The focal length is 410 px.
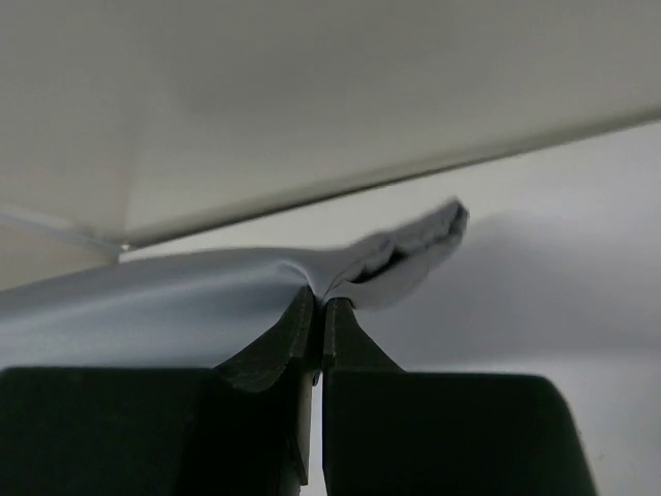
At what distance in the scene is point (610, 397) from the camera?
348mm

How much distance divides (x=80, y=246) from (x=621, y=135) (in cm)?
91.1

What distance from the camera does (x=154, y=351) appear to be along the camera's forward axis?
0.205 meters

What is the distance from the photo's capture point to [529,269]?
41.5 cm

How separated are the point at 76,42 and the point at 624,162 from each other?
1.650 ft

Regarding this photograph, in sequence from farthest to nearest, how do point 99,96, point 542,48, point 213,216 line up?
point 213,216 > point 99,96 > point 542,48

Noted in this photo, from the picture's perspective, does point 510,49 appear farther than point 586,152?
No

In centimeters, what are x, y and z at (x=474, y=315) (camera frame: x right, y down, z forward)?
(14.3, 7.5, 42.9)

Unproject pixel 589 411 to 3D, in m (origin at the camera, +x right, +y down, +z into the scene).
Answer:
(0.220, 0.147, 0.353)

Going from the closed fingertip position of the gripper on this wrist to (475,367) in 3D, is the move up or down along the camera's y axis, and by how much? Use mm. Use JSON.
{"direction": "down", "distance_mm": 106}

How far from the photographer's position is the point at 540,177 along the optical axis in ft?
1.436

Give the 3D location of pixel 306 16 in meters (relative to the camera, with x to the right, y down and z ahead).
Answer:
(-0.024, -0.165, 0.290)

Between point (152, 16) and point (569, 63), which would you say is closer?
point (152, 16)

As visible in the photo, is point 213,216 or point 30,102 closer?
point 30,102

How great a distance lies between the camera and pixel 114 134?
1.457 ft

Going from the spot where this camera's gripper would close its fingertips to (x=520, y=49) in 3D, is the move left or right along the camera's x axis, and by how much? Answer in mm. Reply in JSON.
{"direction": "right", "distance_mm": 148}

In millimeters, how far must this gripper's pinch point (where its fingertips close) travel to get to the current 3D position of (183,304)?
78

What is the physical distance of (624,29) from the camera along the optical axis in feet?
0.975

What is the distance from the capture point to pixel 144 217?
2.278 feet

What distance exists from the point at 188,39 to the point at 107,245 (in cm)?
67.4

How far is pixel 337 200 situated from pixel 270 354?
503 mm

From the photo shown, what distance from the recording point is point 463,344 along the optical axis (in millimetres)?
426

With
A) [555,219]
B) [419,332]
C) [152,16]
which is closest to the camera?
[152,16]

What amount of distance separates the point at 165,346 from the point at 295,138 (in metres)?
0.302

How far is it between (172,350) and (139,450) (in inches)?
7.41

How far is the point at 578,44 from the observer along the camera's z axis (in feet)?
1.021

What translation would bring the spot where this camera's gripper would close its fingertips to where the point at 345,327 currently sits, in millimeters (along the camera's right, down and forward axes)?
(7, 2, -46)
